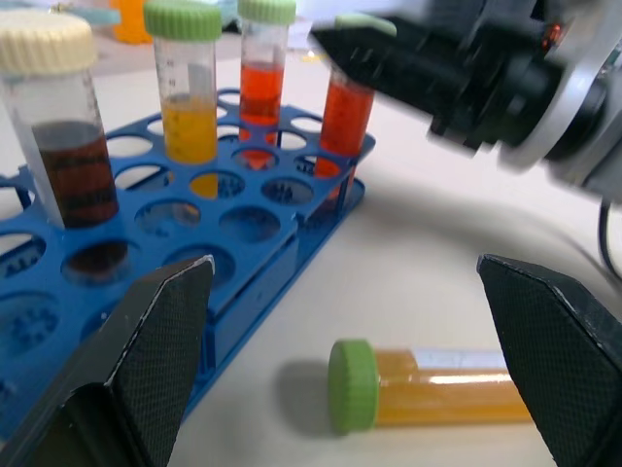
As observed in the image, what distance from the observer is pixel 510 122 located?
18.2 cm

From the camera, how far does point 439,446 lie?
149mm

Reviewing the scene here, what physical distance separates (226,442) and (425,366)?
82 mm

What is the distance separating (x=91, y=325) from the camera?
0.435ft

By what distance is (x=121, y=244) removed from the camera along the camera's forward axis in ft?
0.55

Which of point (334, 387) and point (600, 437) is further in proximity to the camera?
point (334, 387)

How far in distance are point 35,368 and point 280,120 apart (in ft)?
0.71

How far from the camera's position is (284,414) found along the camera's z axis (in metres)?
0.15

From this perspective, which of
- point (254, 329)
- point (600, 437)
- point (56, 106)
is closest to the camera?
point (600, 437)

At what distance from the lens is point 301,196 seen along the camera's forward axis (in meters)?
0.21

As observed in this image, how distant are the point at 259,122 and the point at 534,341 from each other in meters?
0.23

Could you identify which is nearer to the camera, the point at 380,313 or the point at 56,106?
the point at 56,106

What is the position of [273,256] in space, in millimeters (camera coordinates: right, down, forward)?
(-17, 10, 179)

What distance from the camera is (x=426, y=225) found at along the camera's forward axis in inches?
10.53

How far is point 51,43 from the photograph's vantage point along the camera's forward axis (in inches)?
4.89

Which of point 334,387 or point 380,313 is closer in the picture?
point 334,387

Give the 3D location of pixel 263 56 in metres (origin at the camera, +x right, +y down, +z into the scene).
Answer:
(-0.030, -0.113, 0.244)

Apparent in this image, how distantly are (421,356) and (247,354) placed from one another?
0.07 metres

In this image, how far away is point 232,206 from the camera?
0.20m

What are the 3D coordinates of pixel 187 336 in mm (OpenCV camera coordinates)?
(-26, 21, 81)

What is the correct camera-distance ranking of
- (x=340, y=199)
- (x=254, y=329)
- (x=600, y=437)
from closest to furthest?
(x=600, y=437) → (x=254, y=329) → (x=340, y=199)

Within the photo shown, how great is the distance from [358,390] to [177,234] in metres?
0.10

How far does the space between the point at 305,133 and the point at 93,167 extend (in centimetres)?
14.6
